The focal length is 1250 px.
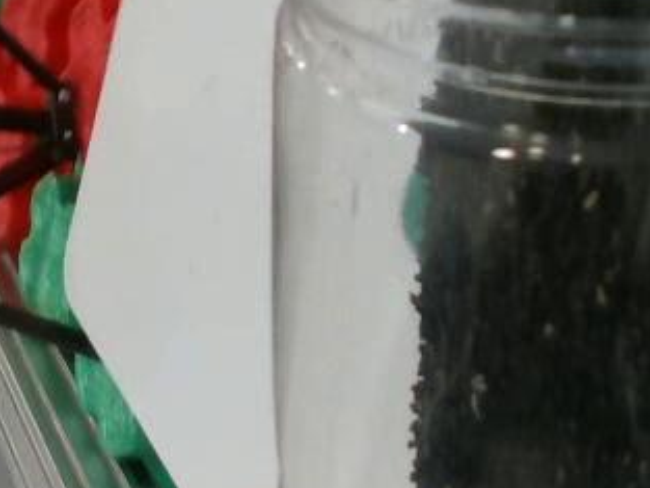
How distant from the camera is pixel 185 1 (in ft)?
2.225

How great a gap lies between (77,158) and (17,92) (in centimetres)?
15.0

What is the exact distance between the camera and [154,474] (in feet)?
2.884

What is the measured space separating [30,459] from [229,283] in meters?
0.349

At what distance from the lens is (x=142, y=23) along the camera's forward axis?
28.62 inches

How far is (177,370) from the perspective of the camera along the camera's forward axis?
66.9cm

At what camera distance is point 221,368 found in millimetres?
626

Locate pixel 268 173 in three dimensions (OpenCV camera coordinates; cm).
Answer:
(-2.7, -3.3, 59.7)

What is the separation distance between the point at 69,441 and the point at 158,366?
236 mm

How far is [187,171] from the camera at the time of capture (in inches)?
26.28

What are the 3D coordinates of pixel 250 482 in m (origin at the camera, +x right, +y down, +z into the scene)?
(-0.036, 0.115, 0.596)

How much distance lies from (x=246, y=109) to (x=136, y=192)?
0.132 m

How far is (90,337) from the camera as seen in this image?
0.771 m

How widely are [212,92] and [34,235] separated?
0.407 meters

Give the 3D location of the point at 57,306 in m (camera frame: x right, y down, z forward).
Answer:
(-0.209, 0.048, 0.969)

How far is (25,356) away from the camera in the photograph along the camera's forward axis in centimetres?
97.6

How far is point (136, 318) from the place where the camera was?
0.717 meters
